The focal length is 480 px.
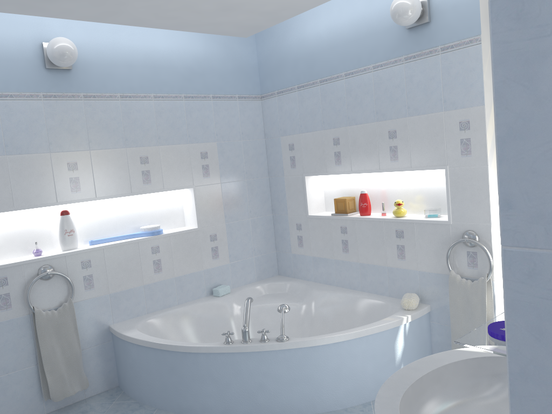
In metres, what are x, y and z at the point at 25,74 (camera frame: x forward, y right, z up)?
(2.98, -1.56, 0.82)

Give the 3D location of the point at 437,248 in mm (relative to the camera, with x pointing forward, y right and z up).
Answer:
(3006, 1015, -263)

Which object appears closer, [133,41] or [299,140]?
[133,41]

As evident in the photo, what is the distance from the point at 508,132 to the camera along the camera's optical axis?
63cm

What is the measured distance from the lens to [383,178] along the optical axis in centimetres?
349

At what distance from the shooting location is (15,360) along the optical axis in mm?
2970

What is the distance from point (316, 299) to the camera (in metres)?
3.64

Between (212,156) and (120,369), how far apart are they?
5.63 feet

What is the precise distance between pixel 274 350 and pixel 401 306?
0.90 metres

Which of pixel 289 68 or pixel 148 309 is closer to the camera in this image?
pixel 148 309

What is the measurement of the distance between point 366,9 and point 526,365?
295 cm

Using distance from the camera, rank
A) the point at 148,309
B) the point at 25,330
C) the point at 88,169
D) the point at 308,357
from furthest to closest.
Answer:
the point at 148,309 → the point at 88,169 → the point at 25,330 → the point at 308,357

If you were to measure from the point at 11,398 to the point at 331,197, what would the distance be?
2628 millimetres

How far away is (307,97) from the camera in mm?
3708

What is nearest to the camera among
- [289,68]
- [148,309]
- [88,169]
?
[88,169]

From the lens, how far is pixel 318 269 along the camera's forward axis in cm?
388

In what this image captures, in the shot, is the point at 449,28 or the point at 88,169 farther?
the point at 88,169

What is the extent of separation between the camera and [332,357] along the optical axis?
2.76 meters

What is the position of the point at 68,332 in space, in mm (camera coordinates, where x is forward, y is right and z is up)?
(3103, -1346, -814)

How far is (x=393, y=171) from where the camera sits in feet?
10.4

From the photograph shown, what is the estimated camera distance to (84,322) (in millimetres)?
3231

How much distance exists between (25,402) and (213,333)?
4.23 ft

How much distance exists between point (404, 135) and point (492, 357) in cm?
190
